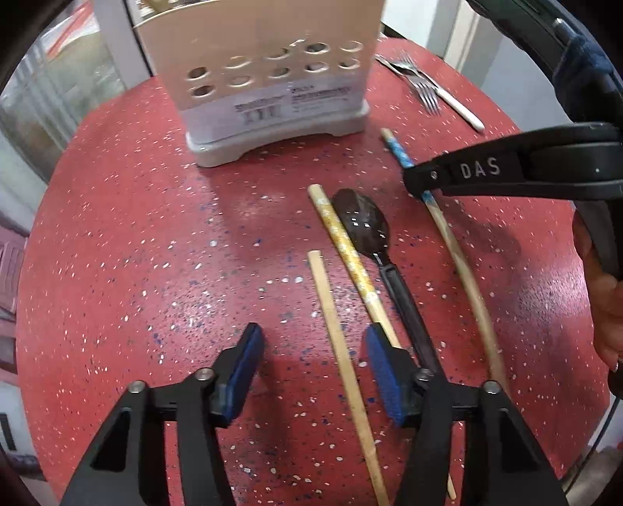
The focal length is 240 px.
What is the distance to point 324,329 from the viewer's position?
13.3cm

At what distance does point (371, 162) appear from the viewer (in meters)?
0.18

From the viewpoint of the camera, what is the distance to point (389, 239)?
150 millimetres

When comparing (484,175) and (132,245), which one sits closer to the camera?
(484,175)

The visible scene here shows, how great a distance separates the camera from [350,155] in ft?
0.59

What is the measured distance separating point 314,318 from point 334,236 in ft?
0.17

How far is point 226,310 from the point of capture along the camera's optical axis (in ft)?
0.45

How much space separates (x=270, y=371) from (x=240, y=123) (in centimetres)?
16.4

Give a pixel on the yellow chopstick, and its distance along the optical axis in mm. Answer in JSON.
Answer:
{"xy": [346, 253], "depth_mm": 139}

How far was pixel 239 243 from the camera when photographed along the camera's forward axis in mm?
152

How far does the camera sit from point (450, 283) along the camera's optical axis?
142 mm

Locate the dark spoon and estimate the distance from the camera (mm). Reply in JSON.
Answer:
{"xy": [362, 222], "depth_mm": 144}

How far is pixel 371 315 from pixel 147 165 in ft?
0.80

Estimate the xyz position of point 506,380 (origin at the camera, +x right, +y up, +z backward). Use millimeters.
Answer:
(134, -80, -113)

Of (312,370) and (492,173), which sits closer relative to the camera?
(492,173)

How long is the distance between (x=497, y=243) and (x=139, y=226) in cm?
29.2

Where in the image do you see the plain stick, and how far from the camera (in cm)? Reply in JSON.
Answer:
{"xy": [338, 335], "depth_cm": 13.0}

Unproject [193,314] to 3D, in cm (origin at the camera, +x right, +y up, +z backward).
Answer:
(-7.5, -3.0, -13.5)

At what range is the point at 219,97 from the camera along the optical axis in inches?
4.64

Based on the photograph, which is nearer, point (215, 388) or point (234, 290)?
point (215, 388)
